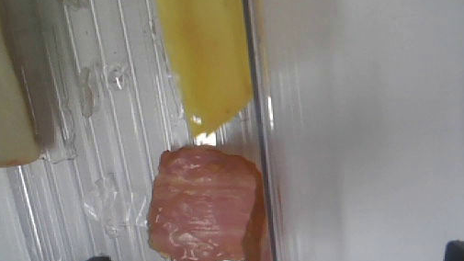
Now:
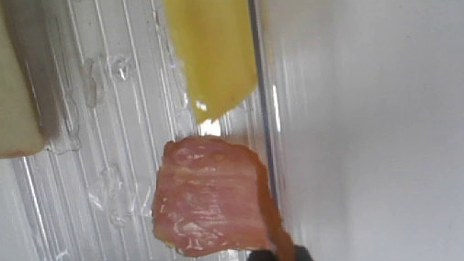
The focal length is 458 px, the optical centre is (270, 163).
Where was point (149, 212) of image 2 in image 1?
[144, 222]
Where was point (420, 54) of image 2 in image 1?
[415, 65]
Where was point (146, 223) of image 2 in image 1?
[141, 233]
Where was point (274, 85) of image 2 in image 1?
[269, 97]
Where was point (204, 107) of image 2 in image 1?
[199, 121]
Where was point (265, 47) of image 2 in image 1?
[262, 57]
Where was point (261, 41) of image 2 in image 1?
[257, 52]
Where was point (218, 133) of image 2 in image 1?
[214, 143]
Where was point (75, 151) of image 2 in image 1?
[71, 160]
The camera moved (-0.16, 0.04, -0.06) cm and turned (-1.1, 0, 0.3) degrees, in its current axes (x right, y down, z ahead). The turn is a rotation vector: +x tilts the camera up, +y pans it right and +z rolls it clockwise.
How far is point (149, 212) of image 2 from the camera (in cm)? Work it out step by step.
In image 1: (144, 222)
Lens distortion: small
Corrected for the turn = (144, 222) rotated by (1.1, 0, -0.3) degrees = (145, 214)
Parallax in x = 145 - 149 = -4 px, too small to triangulate
Depth ≈ 19.9 cm
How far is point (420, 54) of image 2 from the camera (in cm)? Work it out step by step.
In image 1: (415, 65)
Lens distortion: small
Corrected for the turn = (415, 65) rotated by (1.1, 0, -0.3) degrees = (415, 55)
Parallax in x = 415 - 420 = -5 px, too small to triangulate
Depth ≈ 16.2 cm
